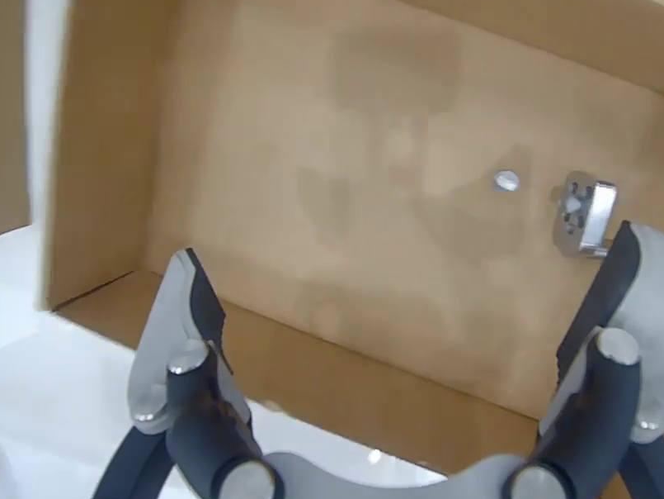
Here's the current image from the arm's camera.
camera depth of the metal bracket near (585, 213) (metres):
0.197
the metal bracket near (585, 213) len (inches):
1.6
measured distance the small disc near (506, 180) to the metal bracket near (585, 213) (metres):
0.042
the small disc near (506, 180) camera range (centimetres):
21.4
